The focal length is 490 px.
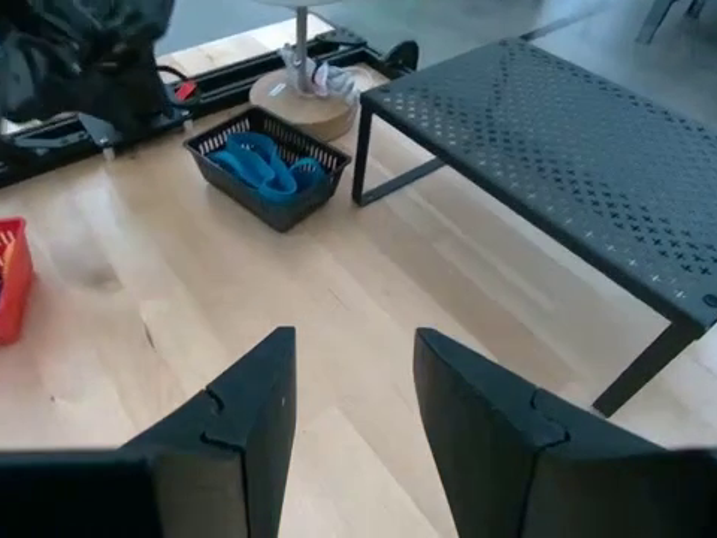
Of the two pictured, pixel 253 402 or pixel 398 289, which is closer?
pixel 253 402

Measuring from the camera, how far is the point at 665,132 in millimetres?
439

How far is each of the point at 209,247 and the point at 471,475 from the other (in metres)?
0.450

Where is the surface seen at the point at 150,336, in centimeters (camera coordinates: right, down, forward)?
(-18.6, 6.0, 41.7)

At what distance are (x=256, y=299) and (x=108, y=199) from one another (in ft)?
0.737

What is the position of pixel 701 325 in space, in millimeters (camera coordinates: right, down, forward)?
(205, 34, 308)

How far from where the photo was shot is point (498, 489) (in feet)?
0.236

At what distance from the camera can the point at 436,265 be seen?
1.653ft

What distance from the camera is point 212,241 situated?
19.59 inches

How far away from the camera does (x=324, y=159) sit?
0.539 meters

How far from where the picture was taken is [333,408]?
39.4 cm

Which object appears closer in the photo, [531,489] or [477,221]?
[531,489]

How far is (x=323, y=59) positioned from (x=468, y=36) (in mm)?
2604

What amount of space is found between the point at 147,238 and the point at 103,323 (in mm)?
108

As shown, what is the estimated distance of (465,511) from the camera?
8.3 cm

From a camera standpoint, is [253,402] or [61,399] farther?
[61,399]

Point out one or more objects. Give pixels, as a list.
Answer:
- small black mesh basket (275, 165)
- wide black mesh stand (586, 165)

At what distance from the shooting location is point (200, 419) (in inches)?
2.46
